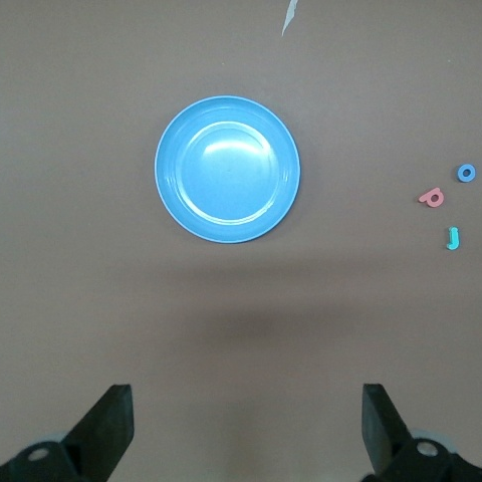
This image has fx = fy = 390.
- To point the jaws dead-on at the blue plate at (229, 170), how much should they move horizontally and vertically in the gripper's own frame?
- 5.2 cm left and 13.4 cm up.
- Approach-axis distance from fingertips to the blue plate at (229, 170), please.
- About 39.9 cm.
